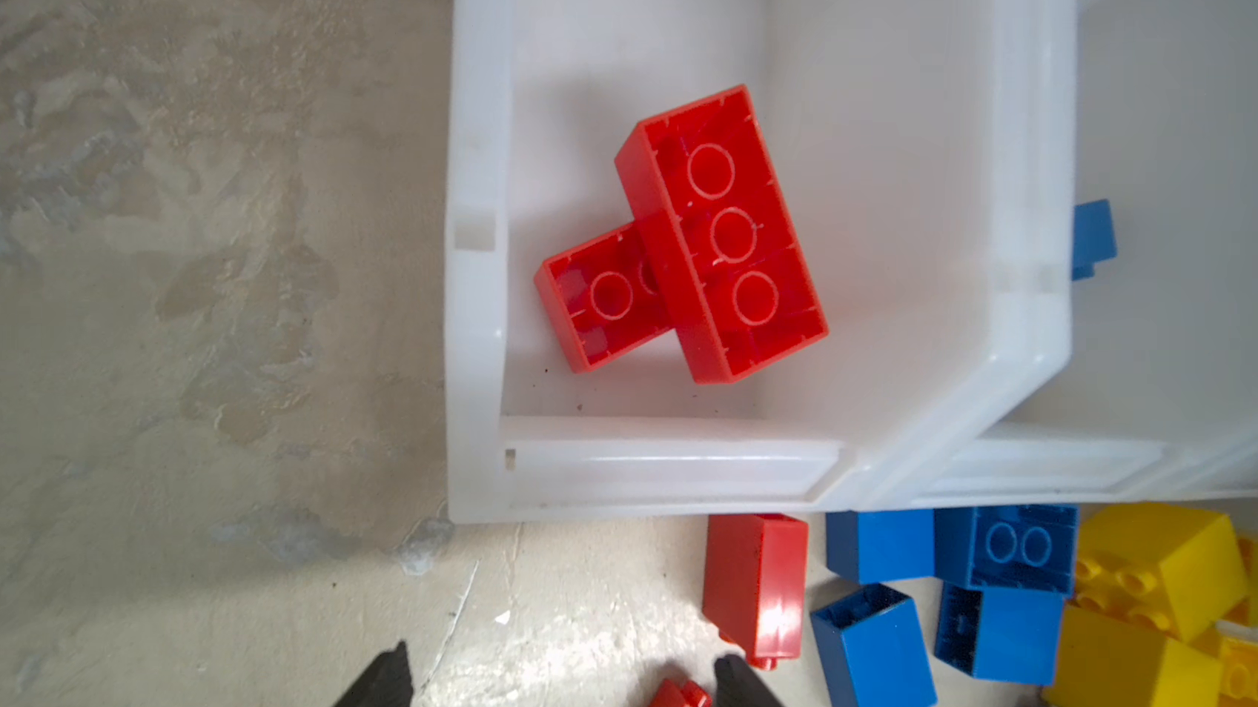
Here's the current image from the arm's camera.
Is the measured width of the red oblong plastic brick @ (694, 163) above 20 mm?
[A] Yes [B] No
A
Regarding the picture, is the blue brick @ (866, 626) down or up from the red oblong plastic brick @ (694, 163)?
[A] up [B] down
B
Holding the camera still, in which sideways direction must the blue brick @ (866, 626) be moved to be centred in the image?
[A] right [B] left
B
